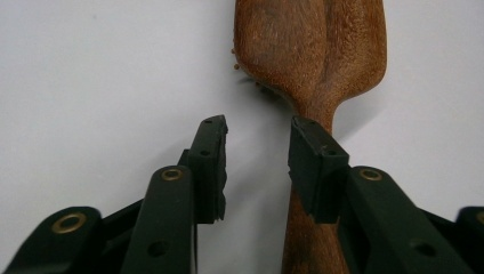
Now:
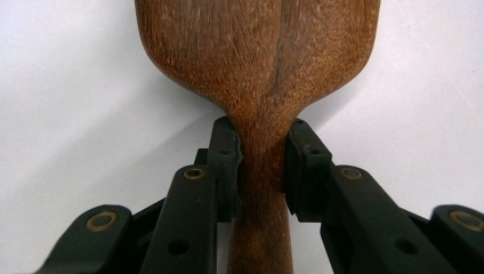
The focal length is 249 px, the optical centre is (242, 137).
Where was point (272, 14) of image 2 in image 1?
[321, 37]
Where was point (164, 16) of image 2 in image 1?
[254, 37]
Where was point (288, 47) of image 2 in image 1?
[332, 57]
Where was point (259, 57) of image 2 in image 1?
[314, 60]
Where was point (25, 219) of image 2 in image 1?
[123, 188]
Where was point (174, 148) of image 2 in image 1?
[241, 142]
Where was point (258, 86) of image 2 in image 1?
[313, 77]
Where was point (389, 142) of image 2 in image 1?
[412, 149]
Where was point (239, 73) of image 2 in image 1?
[302, 71]
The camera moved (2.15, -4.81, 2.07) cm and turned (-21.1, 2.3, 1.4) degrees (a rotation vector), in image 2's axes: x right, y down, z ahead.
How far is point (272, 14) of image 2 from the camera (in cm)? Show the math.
In image 1: (321, 37)
Lens distortion: small
With the camera's turn undone = (321, 37) rotated by (21.1, -2.3, -1.4) degrees = (325, -95)
Disparity in y = -95 - 14 = -109 px
Pixels from centre = -95 - 137 = -232 px
Depth = (focal length * move down - pixels from centre * move ahead) / disparity = (249 * (-4.81) - (-232) * 2.07) / (-109) = (-1197.69 - (-480.24)) / (-109) = -717.45 / (-109) = 6.6 cm
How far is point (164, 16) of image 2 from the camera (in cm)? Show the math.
In image 1: (254, 37)
Lens distortion: small
With the camera's turn undone = (254, 37) rotated by (21.1, -2.3, -1.4) degrees = (241, -95)
Disparity in y = -95 - 16 = -111 px
Pixels from centre = -95 - 137 = -232 px
Depth = (focal length * move down - pixels from centre * move ahead) / disparity = (249 * (-4.81) - (-232) * 2.07) / (-111) = (-1197.69 - (-480.24)) / (-111) = -717.45 / (-111) = 6.5 cm
